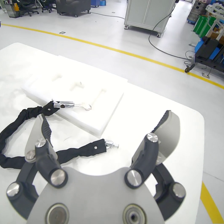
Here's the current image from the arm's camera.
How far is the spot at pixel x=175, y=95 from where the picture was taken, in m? 1.319
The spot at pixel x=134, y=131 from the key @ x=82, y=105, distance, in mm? 169
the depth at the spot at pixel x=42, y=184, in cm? 20.6
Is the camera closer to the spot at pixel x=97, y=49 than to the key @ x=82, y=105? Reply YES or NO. NO
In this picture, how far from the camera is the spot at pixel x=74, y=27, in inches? 89.7
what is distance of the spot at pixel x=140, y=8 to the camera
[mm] 2100
